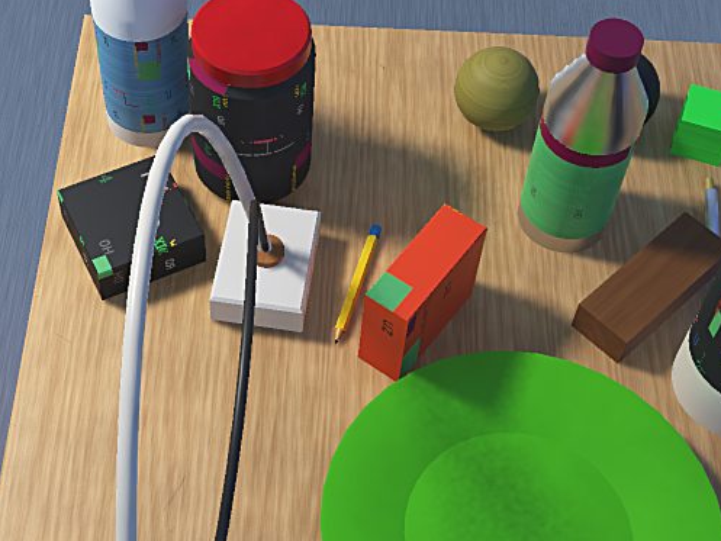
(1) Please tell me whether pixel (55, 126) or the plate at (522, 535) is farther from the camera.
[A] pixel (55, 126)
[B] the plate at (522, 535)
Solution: [A]
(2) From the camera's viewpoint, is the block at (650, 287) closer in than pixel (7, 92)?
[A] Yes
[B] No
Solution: [A]
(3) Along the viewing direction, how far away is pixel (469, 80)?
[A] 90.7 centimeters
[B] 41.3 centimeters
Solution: [A]
